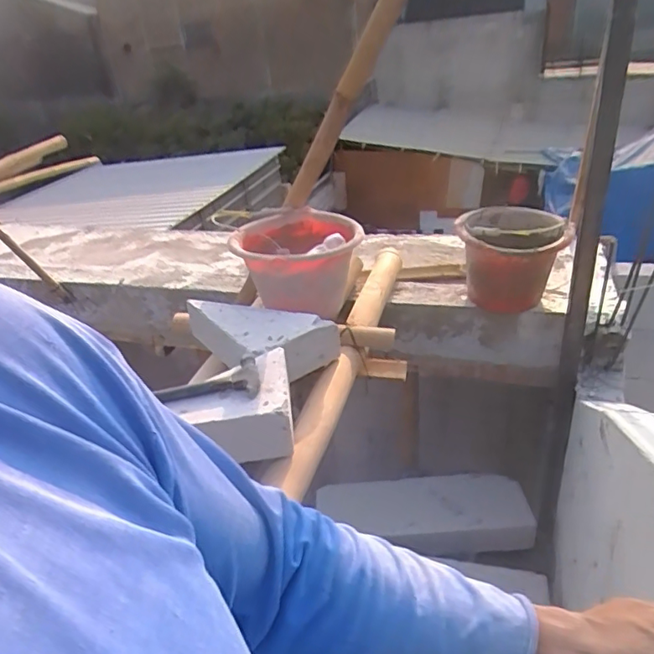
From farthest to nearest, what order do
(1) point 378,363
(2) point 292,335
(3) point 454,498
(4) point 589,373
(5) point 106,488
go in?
(3) point 454,498, (4) point 589,373, (1) point 378,363, (2) point 292,335, (5) point 106,488

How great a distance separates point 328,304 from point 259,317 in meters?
0.18

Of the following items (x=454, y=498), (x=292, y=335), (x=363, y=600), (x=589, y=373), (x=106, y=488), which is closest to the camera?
(x=106, y=488)

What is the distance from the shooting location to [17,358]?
0.589 ft

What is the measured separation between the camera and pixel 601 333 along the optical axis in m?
1.28

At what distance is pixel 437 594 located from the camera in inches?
13.93

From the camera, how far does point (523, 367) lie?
1391mm

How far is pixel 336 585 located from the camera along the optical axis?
334 mm

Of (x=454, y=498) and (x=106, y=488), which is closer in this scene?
(x=106, y=488)

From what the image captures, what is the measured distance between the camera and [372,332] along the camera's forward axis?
115.2 cm

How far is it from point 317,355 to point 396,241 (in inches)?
37.46

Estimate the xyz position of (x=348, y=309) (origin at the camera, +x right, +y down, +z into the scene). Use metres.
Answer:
(0.057, -0.046, 1.422)

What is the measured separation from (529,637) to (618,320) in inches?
43.44

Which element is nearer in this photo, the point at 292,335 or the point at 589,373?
the point at 292,335

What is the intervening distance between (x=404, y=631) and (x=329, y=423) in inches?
26.22

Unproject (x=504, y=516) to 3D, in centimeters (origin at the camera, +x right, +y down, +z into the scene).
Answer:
(48.9, 52.1, 147.2)

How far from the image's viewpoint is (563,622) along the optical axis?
1.173ft

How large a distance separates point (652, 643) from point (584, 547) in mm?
1107

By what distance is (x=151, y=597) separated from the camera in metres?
0.17

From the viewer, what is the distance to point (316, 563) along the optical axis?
33.9cm

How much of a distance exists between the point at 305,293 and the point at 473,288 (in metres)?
0.46

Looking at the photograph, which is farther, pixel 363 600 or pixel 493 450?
pixel 493 450

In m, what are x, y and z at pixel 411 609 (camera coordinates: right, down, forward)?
(0.054, 0.181, 0.343)
